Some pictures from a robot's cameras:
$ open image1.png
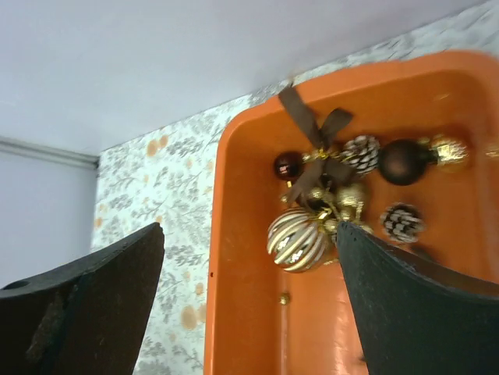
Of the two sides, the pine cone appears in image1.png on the right.
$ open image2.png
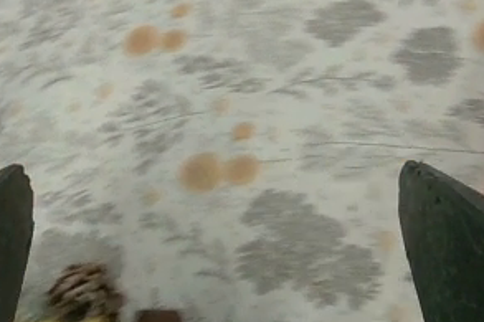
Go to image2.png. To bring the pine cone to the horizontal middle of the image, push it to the right.
